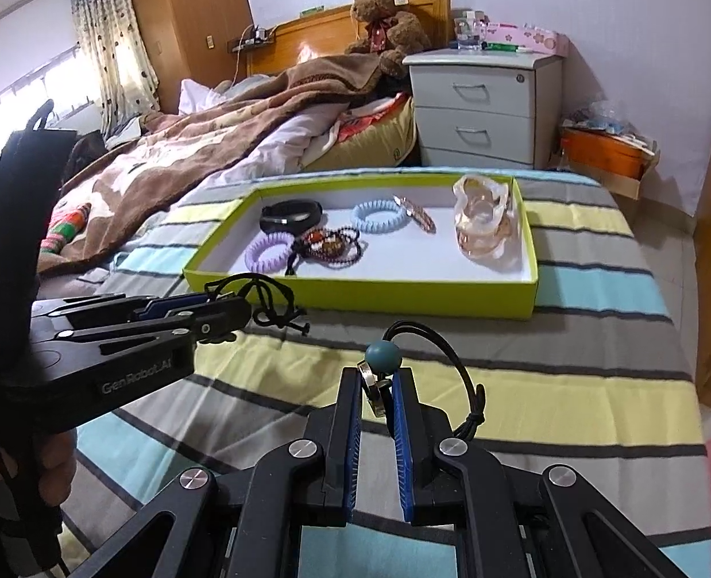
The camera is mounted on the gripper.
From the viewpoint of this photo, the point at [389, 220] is 318 mm away.
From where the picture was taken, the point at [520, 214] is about 267 mm away.
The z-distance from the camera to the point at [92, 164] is 1429 mm.
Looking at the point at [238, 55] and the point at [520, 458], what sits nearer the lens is the point at [520, 458].
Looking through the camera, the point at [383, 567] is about 126 mm away.
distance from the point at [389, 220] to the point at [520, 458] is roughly 230 mm
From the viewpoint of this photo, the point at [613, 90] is 858 mm away.
